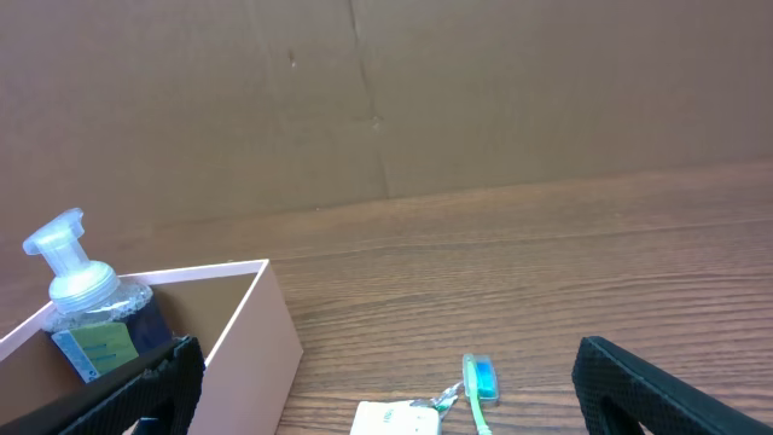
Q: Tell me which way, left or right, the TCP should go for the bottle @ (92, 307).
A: left
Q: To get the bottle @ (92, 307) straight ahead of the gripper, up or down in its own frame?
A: down
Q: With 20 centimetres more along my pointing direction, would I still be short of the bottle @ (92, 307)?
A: nope
